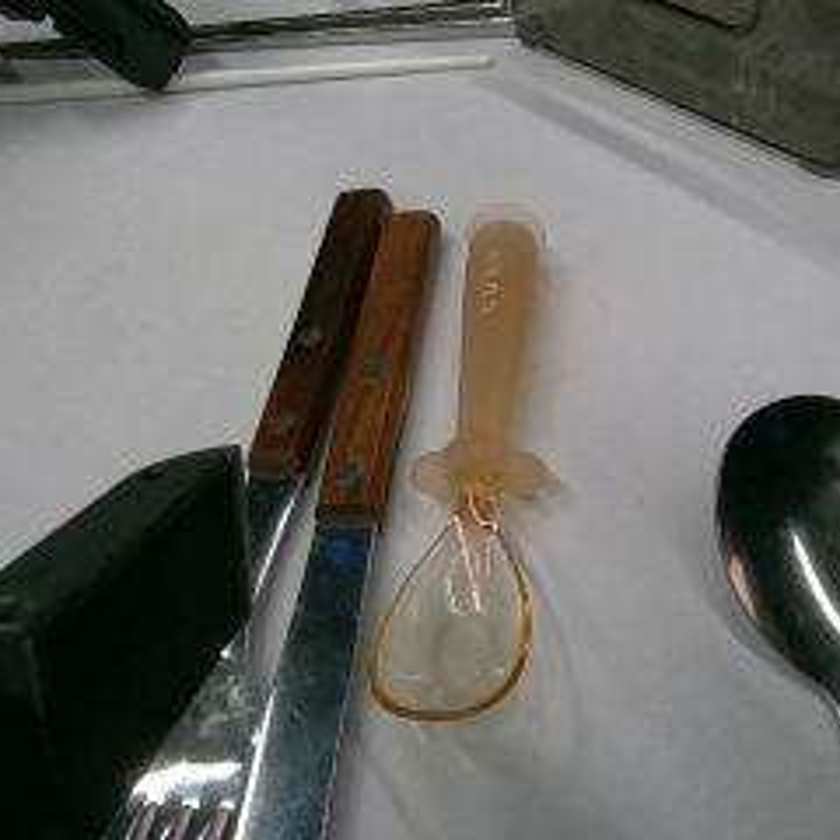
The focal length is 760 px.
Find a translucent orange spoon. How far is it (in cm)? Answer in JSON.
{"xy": [453, 638], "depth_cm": 13.6}
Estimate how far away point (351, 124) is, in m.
0.266
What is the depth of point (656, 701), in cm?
12.4
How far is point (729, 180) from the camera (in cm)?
21.5
